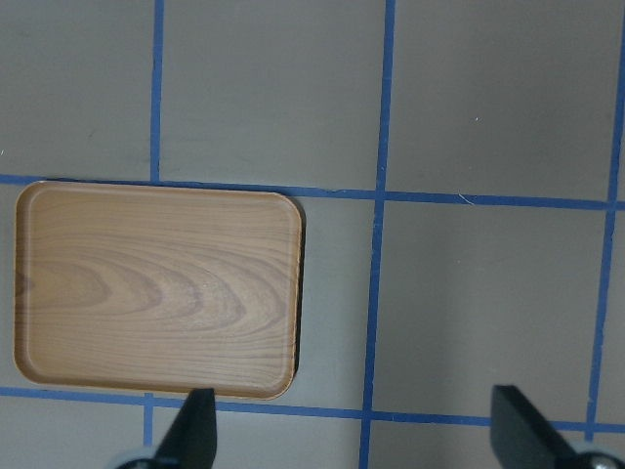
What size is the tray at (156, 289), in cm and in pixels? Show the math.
Actual span: about 31.4 cm
Opposite edges: (15, 282), (298, 298)
Apparent span = sqrt((298 - 15)^2 + (298 - 282)^2) = 283 px
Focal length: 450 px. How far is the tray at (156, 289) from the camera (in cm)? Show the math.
Depth = focal length * actual span / apparent span = 450 * 31.4 / 283 = 49.9 cm
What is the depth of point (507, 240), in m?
0.485
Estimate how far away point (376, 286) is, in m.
0.492
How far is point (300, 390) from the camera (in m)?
0.502
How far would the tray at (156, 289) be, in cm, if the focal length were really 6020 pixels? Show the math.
Depth = focal length * actual span / apparent span = 6020 * 31.4 / 283 = 667.9 cm
